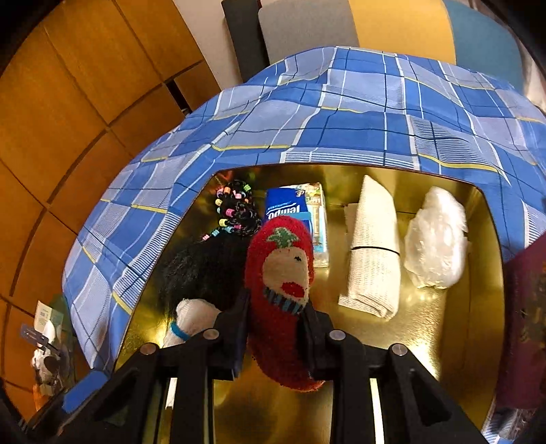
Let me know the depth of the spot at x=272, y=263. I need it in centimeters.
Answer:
10
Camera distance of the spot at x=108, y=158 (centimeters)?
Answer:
61
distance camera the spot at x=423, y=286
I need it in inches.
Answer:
5
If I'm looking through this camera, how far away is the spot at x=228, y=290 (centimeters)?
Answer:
16
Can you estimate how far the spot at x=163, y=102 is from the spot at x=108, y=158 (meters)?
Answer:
0.40
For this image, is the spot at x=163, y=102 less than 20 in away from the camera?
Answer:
No.
